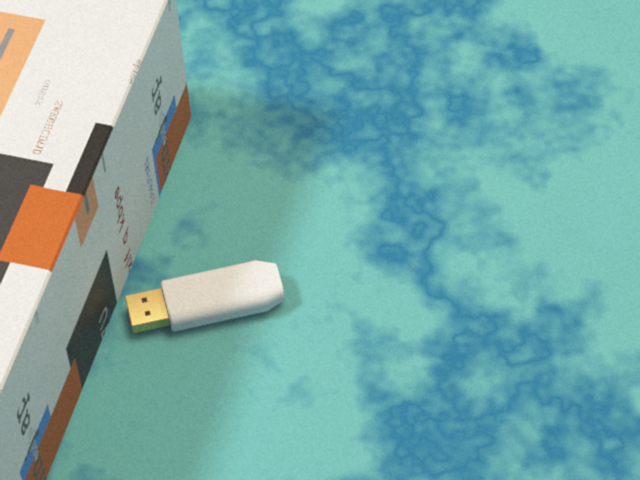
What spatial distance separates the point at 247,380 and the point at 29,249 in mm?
89

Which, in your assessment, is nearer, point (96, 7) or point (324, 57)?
point (96, 7)

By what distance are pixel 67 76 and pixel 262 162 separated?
0.290 ft

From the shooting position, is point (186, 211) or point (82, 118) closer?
point (82, 118)

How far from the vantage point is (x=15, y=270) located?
625 mm

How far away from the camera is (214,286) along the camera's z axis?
2.258ft

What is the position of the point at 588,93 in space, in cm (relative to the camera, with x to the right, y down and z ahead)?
(9.2, -5.0, 74.3)

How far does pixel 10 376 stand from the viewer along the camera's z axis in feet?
1.989

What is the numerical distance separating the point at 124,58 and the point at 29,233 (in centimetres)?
7.1

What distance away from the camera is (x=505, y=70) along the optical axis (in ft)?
2.463

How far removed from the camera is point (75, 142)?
2.140ft

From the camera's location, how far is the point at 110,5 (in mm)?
685

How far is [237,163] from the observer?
73.0 centimetres

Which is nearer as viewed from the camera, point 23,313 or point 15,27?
point 23,313

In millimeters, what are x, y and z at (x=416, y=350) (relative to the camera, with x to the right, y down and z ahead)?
(30, 35, 683)

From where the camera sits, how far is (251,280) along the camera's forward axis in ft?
2.261

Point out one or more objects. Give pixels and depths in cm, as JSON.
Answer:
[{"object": "plug", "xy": [207, 297], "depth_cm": 68.6}]

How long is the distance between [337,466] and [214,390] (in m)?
0.047
